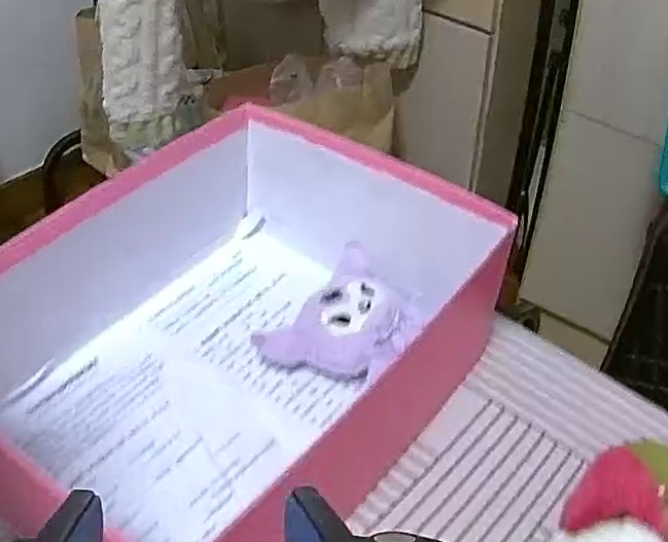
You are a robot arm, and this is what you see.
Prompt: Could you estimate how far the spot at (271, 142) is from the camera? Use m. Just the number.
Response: 0.510

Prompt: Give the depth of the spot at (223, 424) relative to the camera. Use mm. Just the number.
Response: 432

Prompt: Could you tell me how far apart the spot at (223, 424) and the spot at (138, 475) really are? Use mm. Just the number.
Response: 60

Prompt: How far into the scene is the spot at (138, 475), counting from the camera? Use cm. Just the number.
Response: 39.7

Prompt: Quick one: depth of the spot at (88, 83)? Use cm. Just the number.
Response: 144.2

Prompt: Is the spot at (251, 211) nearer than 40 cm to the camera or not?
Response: No.

